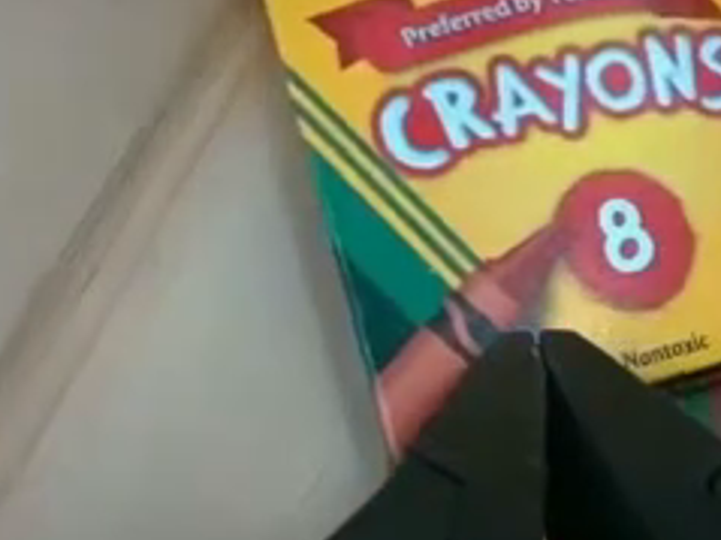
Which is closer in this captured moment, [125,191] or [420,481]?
[420,481]

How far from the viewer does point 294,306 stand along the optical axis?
0.384 ft

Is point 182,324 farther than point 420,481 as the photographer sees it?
Yes

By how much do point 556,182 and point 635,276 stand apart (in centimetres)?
1.4

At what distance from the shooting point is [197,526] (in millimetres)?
106

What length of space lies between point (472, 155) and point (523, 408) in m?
0.04

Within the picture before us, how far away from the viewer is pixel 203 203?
0.393 feet

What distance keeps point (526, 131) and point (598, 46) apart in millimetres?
16

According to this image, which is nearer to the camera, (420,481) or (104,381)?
(420,481)

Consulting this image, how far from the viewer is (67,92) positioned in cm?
12.2

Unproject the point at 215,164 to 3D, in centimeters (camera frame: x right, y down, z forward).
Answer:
(-1.8, -1.3, 12.2)

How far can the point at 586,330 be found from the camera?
11.0cm

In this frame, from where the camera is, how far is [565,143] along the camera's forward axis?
0.383 feet

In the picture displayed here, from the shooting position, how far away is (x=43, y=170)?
4.63 inches

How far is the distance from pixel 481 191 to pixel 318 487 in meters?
0.04

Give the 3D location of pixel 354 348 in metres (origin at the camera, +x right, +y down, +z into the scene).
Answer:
(0.000, 0.009, 0.116)

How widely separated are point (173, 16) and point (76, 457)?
0.06m

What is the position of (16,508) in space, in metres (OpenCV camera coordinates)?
(-0.035, 0.024, 0.104)

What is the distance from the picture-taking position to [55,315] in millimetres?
112

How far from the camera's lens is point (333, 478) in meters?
0.11

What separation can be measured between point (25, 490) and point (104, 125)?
4.3 centimetres
